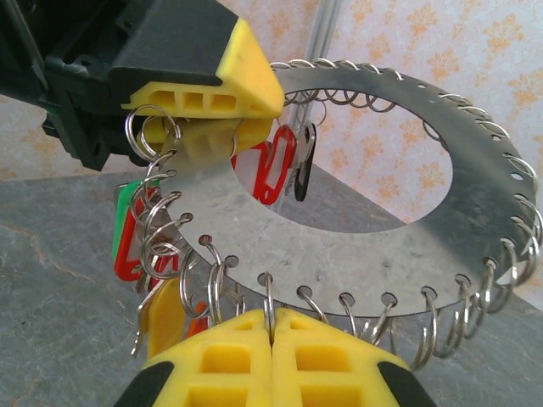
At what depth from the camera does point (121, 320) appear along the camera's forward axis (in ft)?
1.057

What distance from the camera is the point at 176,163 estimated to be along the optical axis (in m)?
0.124

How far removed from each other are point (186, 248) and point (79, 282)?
1.009 feet

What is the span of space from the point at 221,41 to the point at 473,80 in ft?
1.864

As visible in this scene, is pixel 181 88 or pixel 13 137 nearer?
pixel 181 88

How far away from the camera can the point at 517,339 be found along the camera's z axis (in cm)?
42.8

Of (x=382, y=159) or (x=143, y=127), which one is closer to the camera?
(x=143, y=127)

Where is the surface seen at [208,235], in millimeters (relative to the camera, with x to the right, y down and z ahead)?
(-21, 11, 103)

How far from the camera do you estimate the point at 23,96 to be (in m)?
0.130

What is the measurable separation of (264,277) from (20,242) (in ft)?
1.342

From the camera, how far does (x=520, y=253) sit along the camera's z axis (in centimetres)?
10.2

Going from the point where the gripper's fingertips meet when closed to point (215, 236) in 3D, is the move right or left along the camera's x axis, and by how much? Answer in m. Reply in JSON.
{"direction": "left", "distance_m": 0.019}

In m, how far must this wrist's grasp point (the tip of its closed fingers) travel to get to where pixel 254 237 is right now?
0.026

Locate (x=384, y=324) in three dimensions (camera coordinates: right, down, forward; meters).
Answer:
(0.029, 0.032, 0.086)

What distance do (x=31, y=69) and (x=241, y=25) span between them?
7.9cm

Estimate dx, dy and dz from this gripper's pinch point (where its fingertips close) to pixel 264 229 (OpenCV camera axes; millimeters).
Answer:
(-4, -26, 10)

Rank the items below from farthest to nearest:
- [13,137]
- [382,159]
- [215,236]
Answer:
[382,159] → [13,137] → [215,236]

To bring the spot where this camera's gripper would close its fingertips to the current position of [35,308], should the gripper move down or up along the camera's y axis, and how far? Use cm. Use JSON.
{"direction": "down", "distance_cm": 6.7}

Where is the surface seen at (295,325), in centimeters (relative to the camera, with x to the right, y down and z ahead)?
(0.5, 3.1, 8.2)

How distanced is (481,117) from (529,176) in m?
0.039

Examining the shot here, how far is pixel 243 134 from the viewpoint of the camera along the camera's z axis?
148 millimetres

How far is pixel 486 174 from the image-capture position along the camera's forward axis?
126 mm

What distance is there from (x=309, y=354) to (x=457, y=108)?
14.0 cm

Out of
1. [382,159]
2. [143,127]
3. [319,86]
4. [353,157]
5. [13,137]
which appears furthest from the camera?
[353,157]

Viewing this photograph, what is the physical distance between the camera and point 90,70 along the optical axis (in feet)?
0.368

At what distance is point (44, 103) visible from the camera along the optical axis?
12.8 cm

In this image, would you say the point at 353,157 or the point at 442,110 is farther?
the point at 353,157
